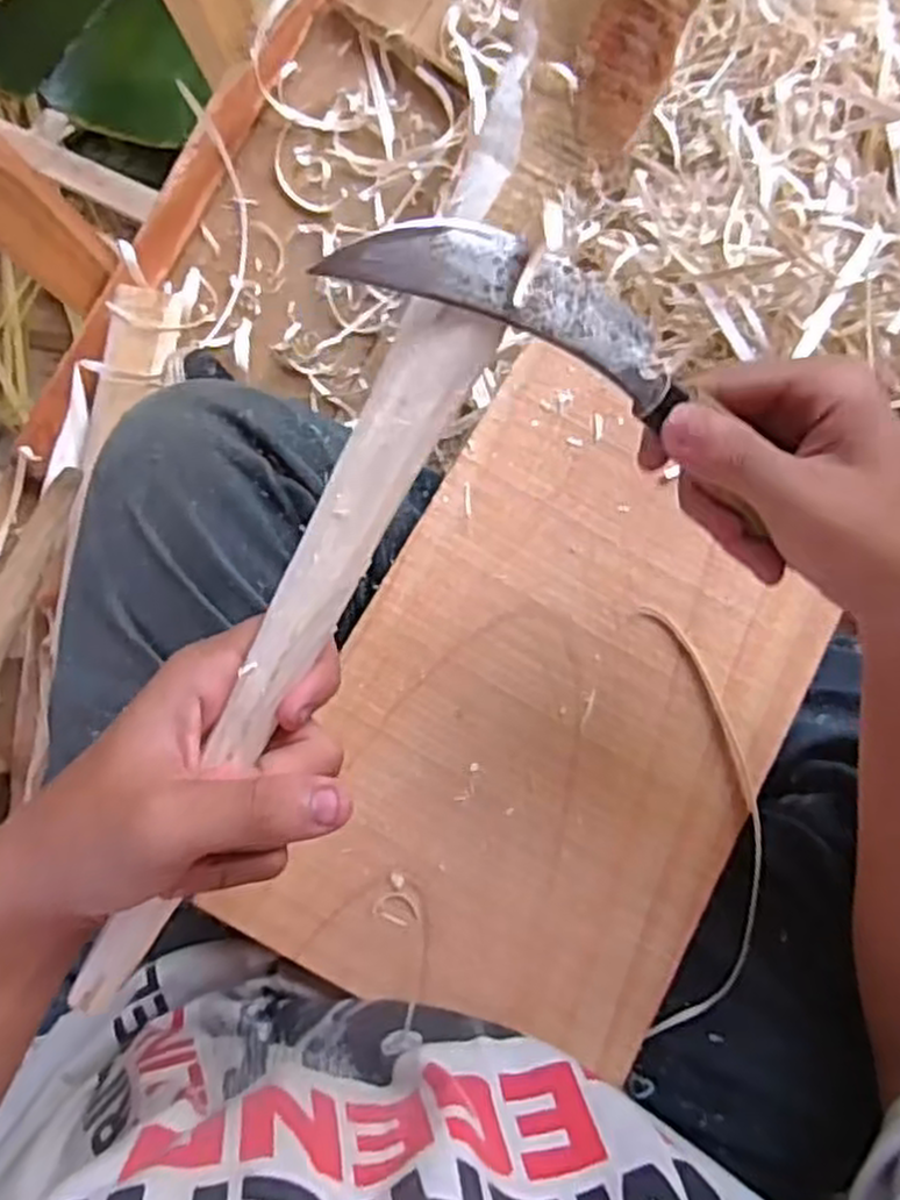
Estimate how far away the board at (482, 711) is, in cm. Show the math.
Endpoints: (620, 398), (297, 965)
True span ≈ 30.6 cm
Apparent span = √((620 − 297)² + (965 − 398)²) = 653 px
Focal length ≈ 890 px
Distance from the camera = focal length × true span ÷ apparent span = 890 × 30.6 ÷ 653 = 41.7 cm
